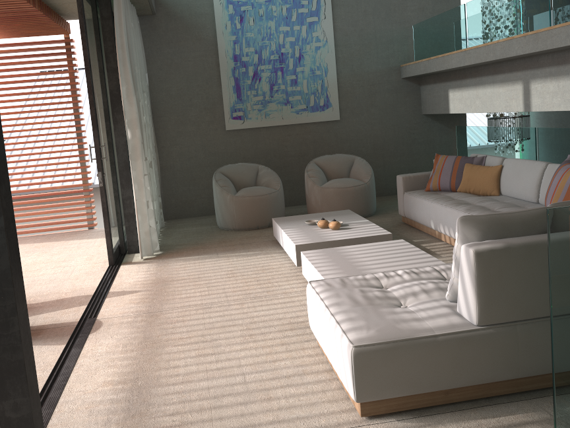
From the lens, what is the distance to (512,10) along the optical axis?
606cm

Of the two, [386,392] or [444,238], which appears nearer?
[386,392]

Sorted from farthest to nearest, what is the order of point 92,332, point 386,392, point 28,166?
point 28,166 > point 92,332 > point 386,392

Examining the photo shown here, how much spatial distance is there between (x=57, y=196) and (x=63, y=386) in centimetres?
865

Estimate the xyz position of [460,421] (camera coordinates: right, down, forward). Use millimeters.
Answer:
(782, 918, 2677)

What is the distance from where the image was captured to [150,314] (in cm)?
445

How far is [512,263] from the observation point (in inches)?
106

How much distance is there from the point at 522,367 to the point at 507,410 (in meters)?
0.21

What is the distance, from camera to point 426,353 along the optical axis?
8.83 feet

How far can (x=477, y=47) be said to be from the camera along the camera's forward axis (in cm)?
647

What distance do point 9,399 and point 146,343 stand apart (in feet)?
5.55

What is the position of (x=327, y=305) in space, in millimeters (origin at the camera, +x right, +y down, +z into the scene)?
(225, 484, 3139)

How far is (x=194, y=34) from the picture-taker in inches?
323

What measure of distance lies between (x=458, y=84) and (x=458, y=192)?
2079 millimetres

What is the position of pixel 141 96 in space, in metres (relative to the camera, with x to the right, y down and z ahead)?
(-1.69, -1.37, 6.74)

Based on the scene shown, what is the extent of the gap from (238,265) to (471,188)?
257 centimetres

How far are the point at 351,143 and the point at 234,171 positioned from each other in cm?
208

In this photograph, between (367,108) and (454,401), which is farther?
(367,108)

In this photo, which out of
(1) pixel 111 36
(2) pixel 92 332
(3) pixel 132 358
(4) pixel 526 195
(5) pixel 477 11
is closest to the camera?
(3) pixel 132 358

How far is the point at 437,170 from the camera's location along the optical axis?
650cm

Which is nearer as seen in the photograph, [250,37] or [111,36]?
[111,36]

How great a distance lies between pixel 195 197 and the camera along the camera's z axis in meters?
8.58

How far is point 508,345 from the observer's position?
275 cm
